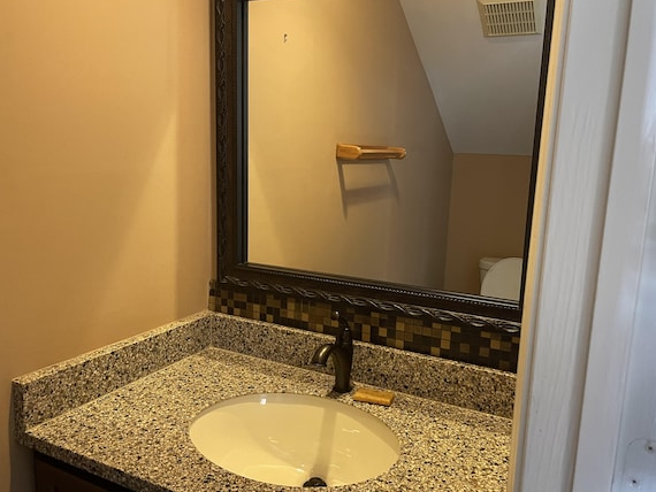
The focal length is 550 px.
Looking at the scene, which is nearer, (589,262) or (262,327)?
(589,262)

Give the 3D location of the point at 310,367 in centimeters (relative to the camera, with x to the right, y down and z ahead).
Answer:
(-5, 31, 140)

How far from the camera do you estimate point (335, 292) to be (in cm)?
137

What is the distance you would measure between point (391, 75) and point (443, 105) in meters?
0.16

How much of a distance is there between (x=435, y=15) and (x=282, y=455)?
42.2 inches

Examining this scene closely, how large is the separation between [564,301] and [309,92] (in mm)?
1169

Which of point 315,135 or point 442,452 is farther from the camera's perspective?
point 315,135

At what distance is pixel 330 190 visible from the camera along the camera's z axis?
4.88ft

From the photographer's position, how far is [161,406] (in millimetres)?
1173

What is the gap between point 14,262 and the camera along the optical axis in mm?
1026

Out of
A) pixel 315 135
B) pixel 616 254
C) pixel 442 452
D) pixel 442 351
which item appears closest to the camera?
pixel 616 254

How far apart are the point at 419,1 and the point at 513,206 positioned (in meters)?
0.52

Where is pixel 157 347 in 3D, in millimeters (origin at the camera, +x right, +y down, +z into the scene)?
(-422, 251, 1344)

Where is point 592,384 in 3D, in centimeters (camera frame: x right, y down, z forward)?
(21, 11, 42)

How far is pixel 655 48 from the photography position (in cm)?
38

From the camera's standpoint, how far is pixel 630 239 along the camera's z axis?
40cm

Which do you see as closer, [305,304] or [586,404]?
[586,404]

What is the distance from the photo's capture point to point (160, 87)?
131cm

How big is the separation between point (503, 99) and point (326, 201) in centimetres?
53

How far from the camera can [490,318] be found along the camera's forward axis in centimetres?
120

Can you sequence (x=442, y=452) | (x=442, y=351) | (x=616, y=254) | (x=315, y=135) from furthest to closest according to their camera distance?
1. (x=315, y=135)
2. (x=442, y=351)
3. (x=442, y=452)
4. (x=616, y=254)

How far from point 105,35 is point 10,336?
64 centimetres

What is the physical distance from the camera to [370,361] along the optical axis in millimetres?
1311
